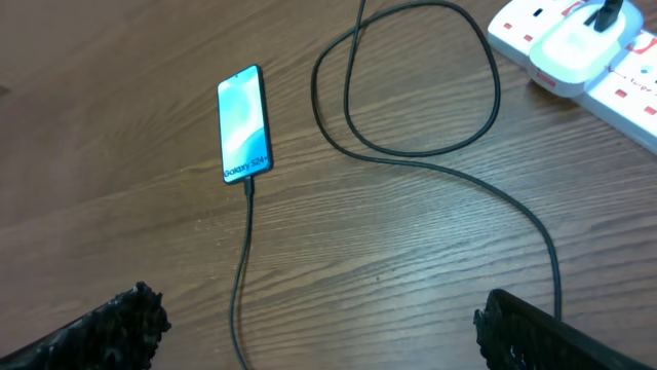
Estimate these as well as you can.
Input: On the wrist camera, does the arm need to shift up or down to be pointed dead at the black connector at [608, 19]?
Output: up
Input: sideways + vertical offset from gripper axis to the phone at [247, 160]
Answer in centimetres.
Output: left by 10.2, down by 7.9
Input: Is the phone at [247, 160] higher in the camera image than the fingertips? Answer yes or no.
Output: yes
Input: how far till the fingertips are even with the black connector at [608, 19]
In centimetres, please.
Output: 18.7
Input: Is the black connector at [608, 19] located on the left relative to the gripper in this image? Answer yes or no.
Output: no
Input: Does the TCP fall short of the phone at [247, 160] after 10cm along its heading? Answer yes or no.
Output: yes
